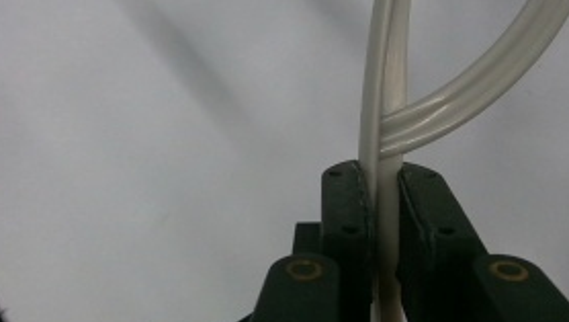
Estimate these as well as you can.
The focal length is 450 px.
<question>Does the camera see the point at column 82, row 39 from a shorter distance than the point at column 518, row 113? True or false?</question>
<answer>false</answer>
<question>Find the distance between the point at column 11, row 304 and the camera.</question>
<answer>It's 18.4 cm away.</answer>
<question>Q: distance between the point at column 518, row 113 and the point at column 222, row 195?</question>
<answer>Just about 10.7 cm.</answer>
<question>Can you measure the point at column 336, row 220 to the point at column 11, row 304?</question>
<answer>They're about 16.1 cm apart.</answer>
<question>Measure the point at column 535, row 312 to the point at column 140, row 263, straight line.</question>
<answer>About 14.4 cm.</answer>
